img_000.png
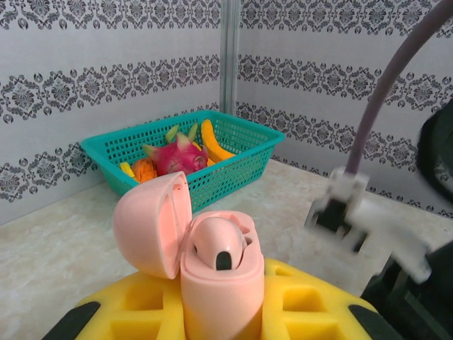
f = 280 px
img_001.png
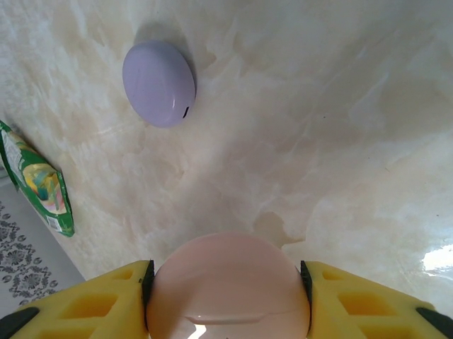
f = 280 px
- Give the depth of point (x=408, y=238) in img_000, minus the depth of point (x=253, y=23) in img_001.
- 38 mm
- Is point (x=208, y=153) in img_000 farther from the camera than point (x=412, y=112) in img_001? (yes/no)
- yes
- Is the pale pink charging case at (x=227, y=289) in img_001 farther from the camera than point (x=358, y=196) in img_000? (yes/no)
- no
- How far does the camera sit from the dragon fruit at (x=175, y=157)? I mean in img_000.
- ~522 mm
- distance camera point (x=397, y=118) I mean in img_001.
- ~105 mm
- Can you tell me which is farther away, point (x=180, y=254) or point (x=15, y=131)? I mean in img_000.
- point (x=15, y=131)
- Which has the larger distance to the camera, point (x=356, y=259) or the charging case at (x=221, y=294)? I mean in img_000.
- point (x=356, y=259)
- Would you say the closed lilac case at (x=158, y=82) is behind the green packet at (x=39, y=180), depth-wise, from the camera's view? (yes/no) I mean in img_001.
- no
